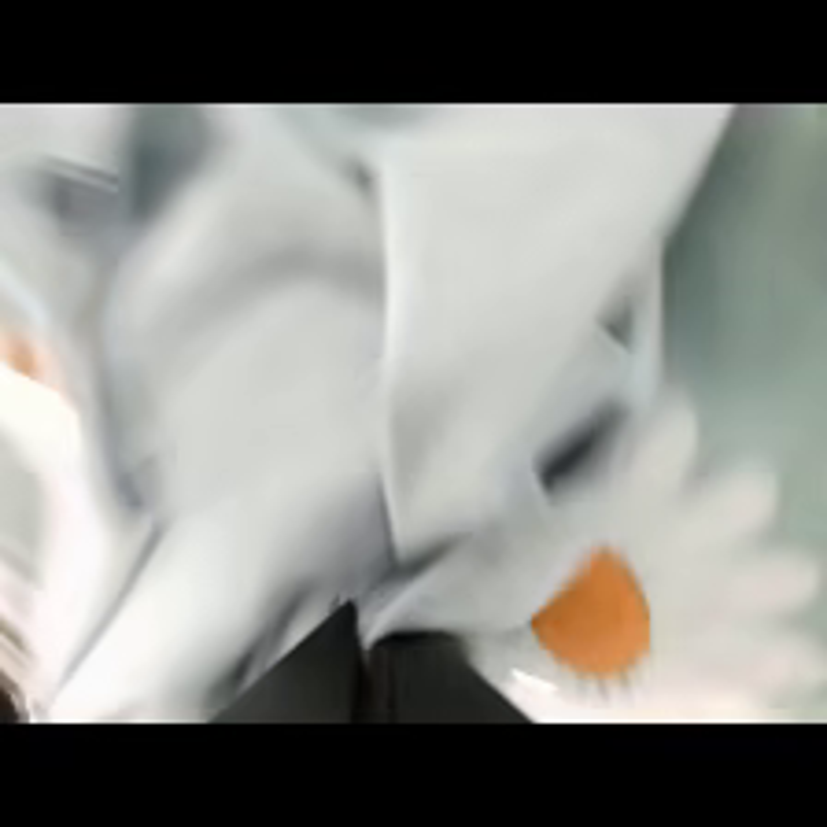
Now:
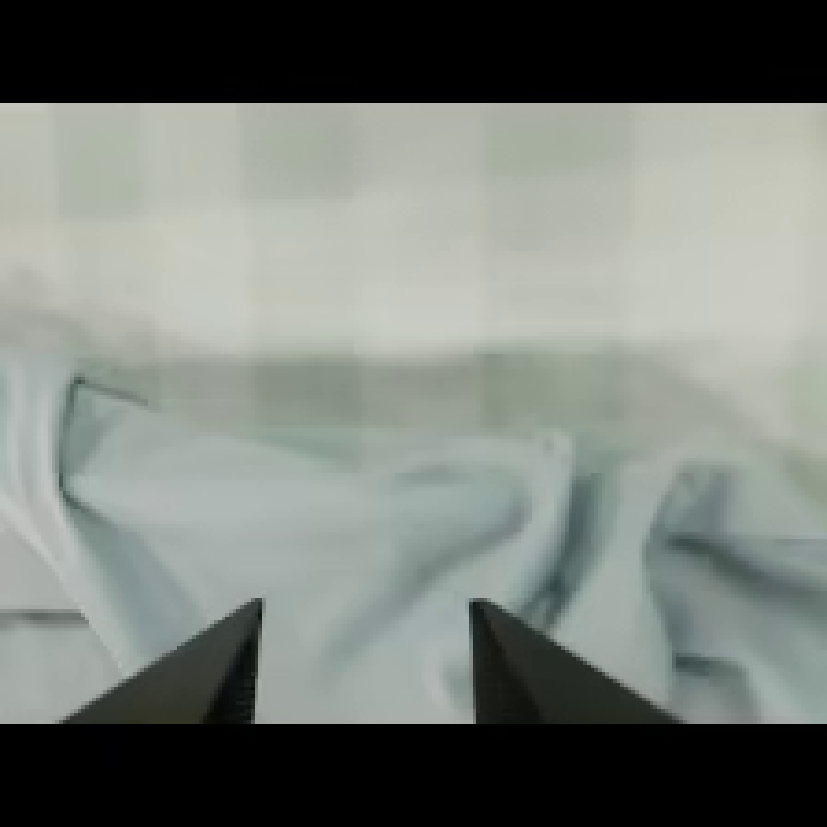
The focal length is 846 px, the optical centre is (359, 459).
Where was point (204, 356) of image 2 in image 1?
out of view
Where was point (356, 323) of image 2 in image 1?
out of view
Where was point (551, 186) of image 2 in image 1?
out of view
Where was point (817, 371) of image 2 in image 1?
out of view
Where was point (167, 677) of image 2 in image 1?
on the gripper
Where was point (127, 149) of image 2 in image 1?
out of view
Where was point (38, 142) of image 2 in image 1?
out of view
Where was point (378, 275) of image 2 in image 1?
out of view
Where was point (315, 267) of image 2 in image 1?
out of view
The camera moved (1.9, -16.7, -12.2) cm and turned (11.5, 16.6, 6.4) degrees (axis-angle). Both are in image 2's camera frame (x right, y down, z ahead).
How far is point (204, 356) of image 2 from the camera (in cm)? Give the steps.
Match in image 1: out of view, so can't triangulate
Estimated depth ~ 29.8 cm
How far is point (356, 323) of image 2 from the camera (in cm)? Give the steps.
Match in image 1: out of view, so can't triangulate
Estimated depth ~ 26.7 cm
